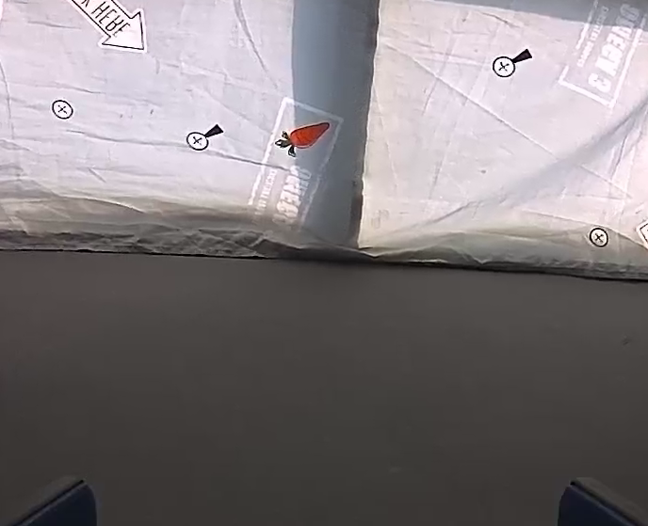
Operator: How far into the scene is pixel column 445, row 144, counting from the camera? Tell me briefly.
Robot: About 90.0 cm from the camera.
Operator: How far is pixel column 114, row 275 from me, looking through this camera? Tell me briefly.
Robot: Depth: 87.2 cm.
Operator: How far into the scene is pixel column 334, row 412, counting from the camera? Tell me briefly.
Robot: Roughly 63.3 cm from the viewpoint.
